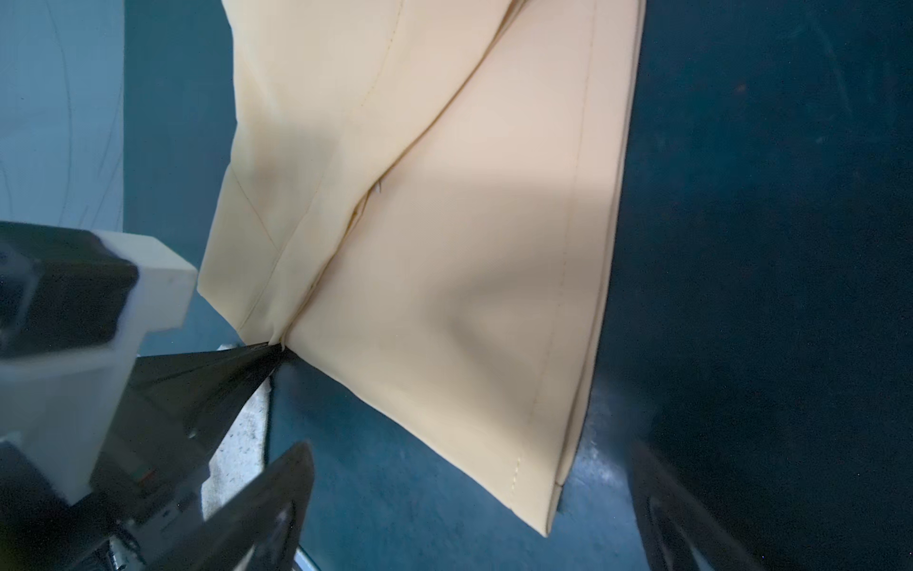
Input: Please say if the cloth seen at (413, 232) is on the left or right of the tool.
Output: left
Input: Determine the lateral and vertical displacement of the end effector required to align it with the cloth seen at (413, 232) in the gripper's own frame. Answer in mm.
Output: left 23, then up 37
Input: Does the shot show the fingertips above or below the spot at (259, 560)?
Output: above
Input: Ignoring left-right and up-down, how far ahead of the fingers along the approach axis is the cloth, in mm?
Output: 81
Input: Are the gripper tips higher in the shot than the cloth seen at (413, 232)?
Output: no
